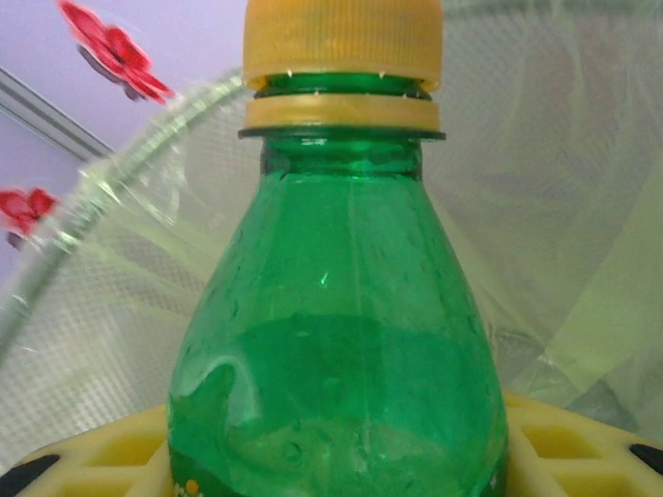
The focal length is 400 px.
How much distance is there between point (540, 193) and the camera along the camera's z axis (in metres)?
0.160

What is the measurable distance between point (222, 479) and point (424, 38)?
71 mm

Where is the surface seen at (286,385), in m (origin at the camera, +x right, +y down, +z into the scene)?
(-0.006, 0.018, 0.053)

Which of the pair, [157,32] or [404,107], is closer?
[404,107]

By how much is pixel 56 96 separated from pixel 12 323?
46.1 centimetres

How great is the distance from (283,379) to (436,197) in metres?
0.156

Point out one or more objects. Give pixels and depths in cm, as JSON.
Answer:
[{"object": "yellow-capped green bottle", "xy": [332, 343], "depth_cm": 5.4}]

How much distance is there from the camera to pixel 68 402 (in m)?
0.165

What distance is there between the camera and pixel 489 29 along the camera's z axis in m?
0.118

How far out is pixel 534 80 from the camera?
12.1 centimetres

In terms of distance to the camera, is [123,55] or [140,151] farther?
[123,55]

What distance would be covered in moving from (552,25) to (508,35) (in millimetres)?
13

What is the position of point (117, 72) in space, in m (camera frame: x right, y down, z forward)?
(-0.228, -0.185, 0.419)

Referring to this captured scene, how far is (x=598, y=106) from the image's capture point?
11.2 centimetres

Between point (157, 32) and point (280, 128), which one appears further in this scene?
point (157, 32)

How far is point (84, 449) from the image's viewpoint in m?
0.067

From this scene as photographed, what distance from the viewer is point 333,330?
0.055 meters

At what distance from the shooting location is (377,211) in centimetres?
6.0
